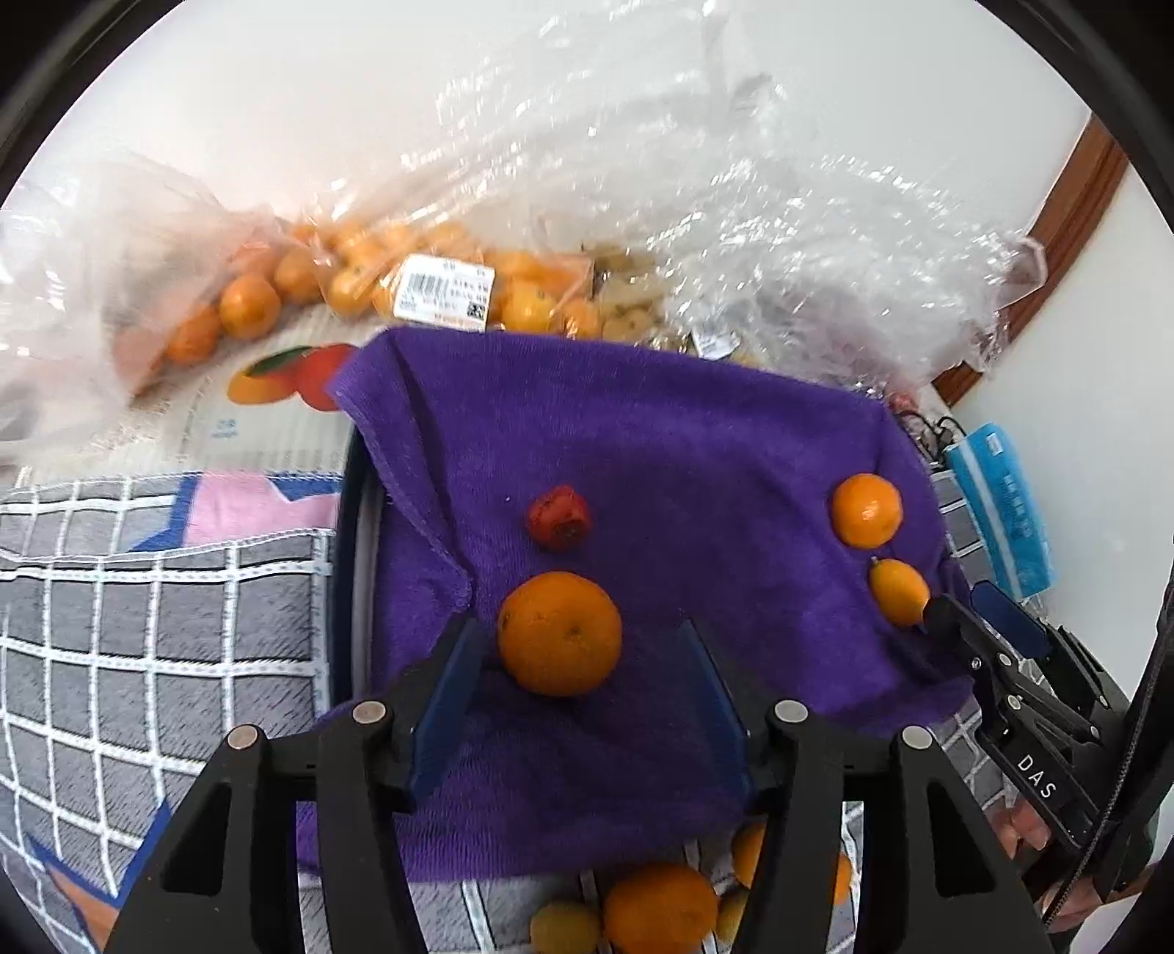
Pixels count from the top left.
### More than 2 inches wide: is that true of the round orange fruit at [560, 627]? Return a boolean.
false

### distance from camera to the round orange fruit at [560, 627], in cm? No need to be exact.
13 centimeters

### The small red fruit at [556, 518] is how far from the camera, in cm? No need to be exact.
17 centimeters

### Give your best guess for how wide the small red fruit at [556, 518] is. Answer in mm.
24 millimeters

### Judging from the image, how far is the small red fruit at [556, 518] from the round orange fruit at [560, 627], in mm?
46 millimeters

